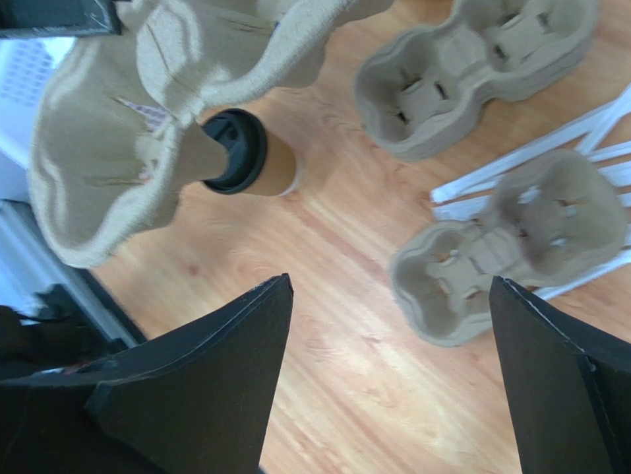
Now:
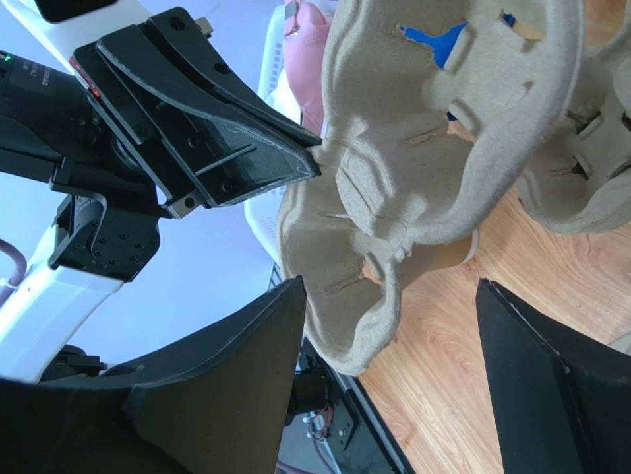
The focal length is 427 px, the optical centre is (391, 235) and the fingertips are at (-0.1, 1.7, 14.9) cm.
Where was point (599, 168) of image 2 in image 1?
[416, 116]
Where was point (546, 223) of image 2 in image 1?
[382, 143]
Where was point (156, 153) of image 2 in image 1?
out of view
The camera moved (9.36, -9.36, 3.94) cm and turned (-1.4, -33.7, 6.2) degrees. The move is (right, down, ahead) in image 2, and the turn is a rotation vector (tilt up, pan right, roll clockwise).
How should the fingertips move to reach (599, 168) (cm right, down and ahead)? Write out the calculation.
Match in image 1: (416, 116)
Lens distortion: small
Corrected for the turn = (416, 116) rotated by (1.4, 33.7, -6.2) degrees = (695, 56)
Parallax in y = 56 - 168 = -112 px
Pixels from centre = 56 - 235 = -179 px
Depth = (focal length * move down - pixels from centre * move ahead) / parallax = (427 * (-9.36) - (-179) * 3.94) / (-112) = (-3996.72 - (-705.26)) / (-112) = -3291.46 / (-112) = 29.4 cm
Right of the camera = (x - centre x) * depth / focal length = (599 - 391) * 29.4 / 427 = 14.3 cm
Down from the camera = (y - centre y) * depth / focal length = (168 - 235) * 29.4 / 427 = -4.6 cm
Offset = (right, down, depth) - fingertips = (14.3, -4.6, 29.4) - (-0.1, 1.7, 14.9) = (14.4, -6.3, 14.5) cm
Between the fingers? no
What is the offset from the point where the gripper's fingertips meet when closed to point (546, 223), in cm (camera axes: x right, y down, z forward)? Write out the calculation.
Match in image 1: (382, 143)
Lens distortion: small
Corrected for the turn = (382, 143) rotated by (1.4, 33.7, -6.2) degrees = (649, 101)
Parallax in y = 101 - 223 = -122 px
Pixels from centre = 101 - 235 = -134 px
Depth = (focal length * move down - pixels from centre * move ahead) / parallax = (427 * (-9.36) - (-134) * 3.94) / (-122) = (-3996.72 - (-527.96)) / (-122) = -3468.76 / (-122) = 28.4 cm
Right of the camera = (x - centre x) * depth / focal length = (546 - 391) * 28.4 / 427 = 10.3 cm
Down from the camera = (y - centre y) * depth / focal length = (223 - 235) * 28.4 / 427 = -0.8 cm
Offset = (right, down, depth) - fingertips = (10.3, -0.8, 28.4) - (-0.1, 1.7, 14.9) = (10.4, -2.5, 13.5) cm
Between the fingers? no
